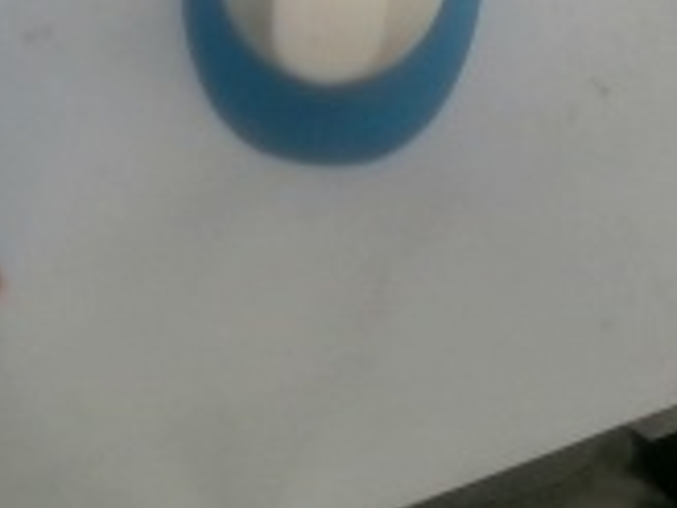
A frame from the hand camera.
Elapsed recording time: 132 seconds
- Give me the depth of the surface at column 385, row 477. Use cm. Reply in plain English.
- The distance from the camera to the surface at column 385, row 477 is 35.6 cm.
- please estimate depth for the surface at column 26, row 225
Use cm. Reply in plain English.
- Along the camera's viewing axis, the surface at column 26, row 225 is 32.5 cm out.
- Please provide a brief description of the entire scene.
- The blurry photo shows a plain, pale surface with a few faint marks. A rounded blue object with a cream-coloured inner area is partly visible at the top edge. A dark area lies beyond the edge of the surface at the lower right, and a small reddish patch appears at the left edge.
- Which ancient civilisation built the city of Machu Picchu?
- Machu Picchu was built by the Inca civilisation in the fifteenth century.
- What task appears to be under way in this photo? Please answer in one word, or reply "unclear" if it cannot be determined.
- Unclear
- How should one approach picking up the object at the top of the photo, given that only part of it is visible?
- It would be prudent to move the camera until the whole object is in view, and then to grip it gently by its blue outer part.
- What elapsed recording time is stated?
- The stated elapsed recording time is 132 seconds.
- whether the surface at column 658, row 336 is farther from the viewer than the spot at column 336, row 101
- yes
